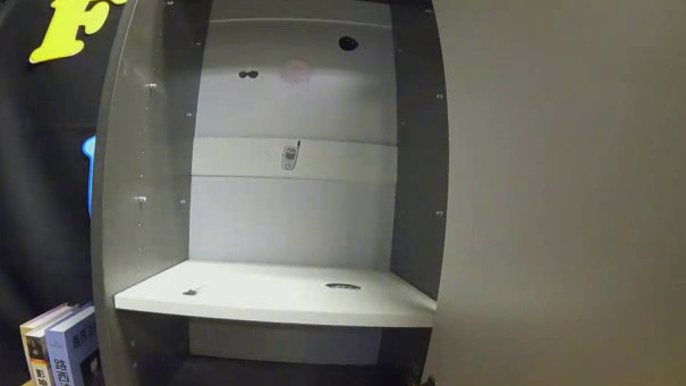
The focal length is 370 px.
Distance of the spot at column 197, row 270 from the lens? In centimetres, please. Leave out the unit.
51.1

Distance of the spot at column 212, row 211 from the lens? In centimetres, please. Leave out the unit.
61.4

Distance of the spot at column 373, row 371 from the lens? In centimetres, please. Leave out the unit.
59.5

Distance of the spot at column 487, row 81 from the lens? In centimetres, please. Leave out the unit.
30.9

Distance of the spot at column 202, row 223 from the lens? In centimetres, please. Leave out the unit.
61.0

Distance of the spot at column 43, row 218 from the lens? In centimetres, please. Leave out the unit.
69.6

